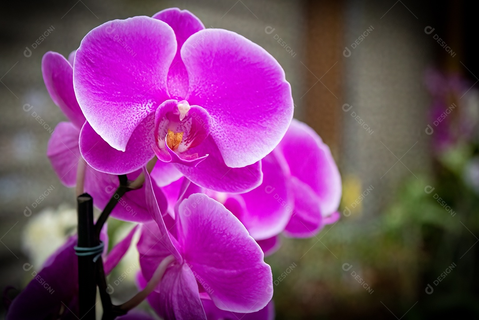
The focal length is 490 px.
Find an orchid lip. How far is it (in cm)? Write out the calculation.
Position in the image: (179, 131)
Edge pixels: (174, 162), (186, 100)
Apparent size = √((186 − 174)² + (162 − 100)²) = 63 px
Real size ≈ 2.7 cm
Depth = focal length × real size ÷ apparent size = 490 × 2.7 ÷ 63 = 21.0 cm
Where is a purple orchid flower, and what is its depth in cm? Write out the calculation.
Position in the image: (180, 100)
Edge pixels: (75, 73), (288, 125)
Apparent size = √((288 − 75)² + (125 − 73)²) = 219 px
Real size ≈ 9.2 cm
Depth = focal length × real size ÷ apparent size = 490 × 9.2 ÷ 219 = 20.6 cm
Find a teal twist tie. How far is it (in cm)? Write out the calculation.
Position in the image: (90, 251)
Edge pixels: (75, 252), (102, 250)
Apparent size = √((102 − 75)² + (252 − 250)²) = 27 px
Real size ≈ 1.3 cm
Depth = focal length × real size ÷ apparent size = 490 × 1.3 ÷ 27 = 23.6 cm
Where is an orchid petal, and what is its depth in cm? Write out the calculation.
Position in the image: (238, 94)
Edge pixels: (206, 30), (267, 153)
Apparent size = √((267 − 206)² + (153 − 30)²) = 137 px
Real size ≈ 5.8 cm
Depth = focal length × real size ÷ apparent size = 490 × 5.8 ÷ 137 = 20.7 cm
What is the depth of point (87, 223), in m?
0.221
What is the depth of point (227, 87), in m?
0.206
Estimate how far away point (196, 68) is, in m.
0.206
